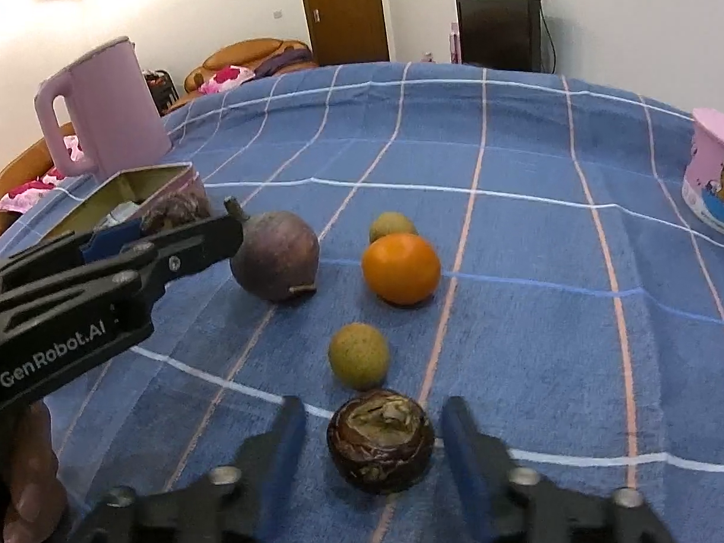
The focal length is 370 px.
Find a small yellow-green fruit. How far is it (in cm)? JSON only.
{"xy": [358, 353], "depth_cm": 14.3}
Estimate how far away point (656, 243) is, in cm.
18.8
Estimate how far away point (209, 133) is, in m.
0.442
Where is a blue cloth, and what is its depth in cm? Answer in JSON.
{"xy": [625, 343], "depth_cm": 14.0}
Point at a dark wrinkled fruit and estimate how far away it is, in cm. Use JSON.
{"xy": [381, 437], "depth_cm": 10.8}
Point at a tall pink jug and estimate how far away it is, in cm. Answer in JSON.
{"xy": [104, 91], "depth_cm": 33.1}
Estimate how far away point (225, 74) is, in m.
2.752
